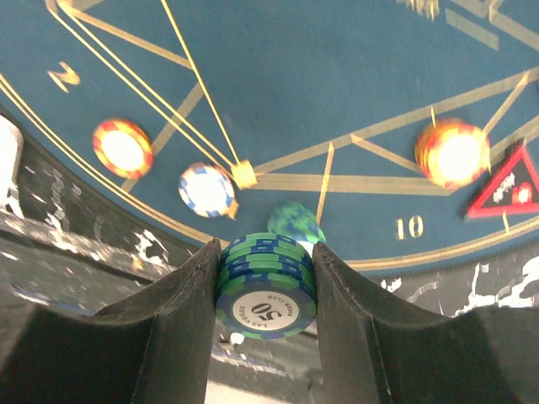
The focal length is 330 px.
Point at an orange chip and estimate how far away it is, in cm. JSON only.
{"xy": [122, 146], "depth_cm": 23.7}
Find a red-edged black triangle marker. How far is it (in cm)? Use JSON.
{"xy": [511, 191], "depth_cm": 24.8}
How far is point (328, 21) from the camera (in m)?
0.203
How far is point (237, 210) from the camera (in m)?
0.273
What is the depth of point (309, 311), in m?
0.126
